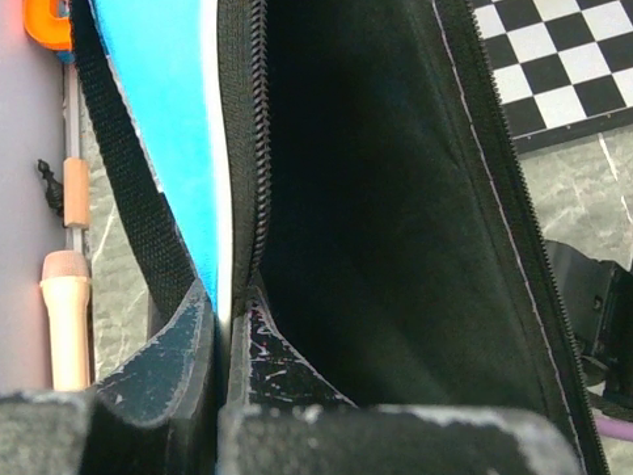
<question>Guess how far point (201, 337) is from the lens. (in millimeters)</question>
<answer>101 mm</answer>
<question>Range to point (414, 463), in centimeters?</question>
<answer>3.3 cm</answer>
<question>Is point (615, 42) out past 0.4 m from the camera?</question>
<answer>Yes</answer>
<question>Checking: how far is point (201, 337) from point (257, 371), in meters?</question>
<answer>0.019 m</answer>
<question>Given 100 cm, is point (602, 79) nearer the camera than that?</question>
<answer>Yes</answer>
